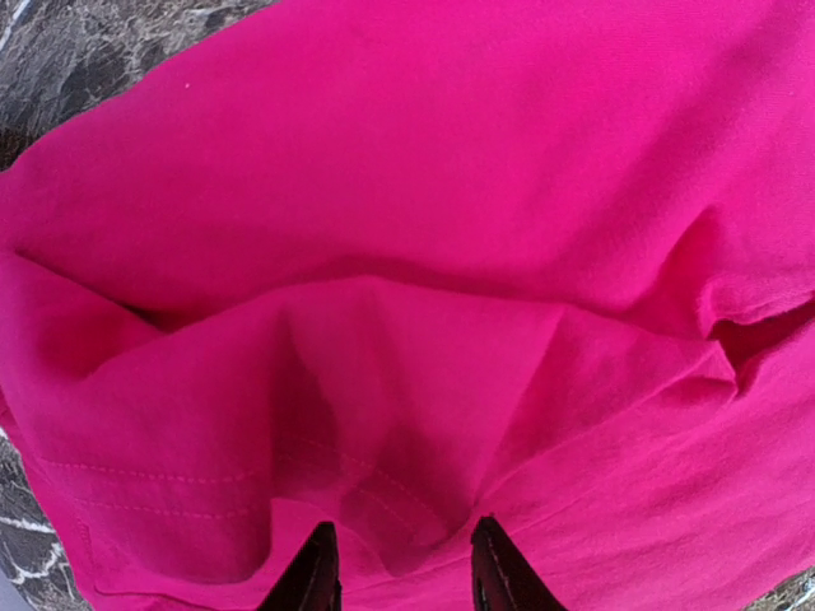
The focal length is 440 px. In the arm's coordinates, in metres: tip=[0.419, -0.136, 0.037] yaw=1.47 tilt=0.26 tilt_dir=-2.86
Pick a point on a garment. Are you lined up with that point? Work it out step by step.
Garment: pixel (400, 273)
Going straight down, the gripper lands at: (408, 530)
Offset right in the image ≈ -0.001 m
Offset up in the image ≈ 0.061 m
Image right, in the arm's axes = (cos(yaw), sin(yaw)) = (cos(1.47), sin(1.47)) = (0.101, 0.995)
Image up, in the arm's axes = (-sin(yaw), cos(yaw)) = (-0.995, 0.101)
Move = offset right × image right + offset up × image up = -0.001 × (0.101, 0.995) + 0.061 × (-0.995, 0.101) = (-0.061, 0.005) m
Target = tip + move = (0.419, -0.136) + (-0.061, 0.005) = (0.358, -0.131) m
Length of the move = √((-0.061)² + 0.005²) = 0.061 m
Lined up (within 0.02 m)? 0.061 ≥ 0.02, so no
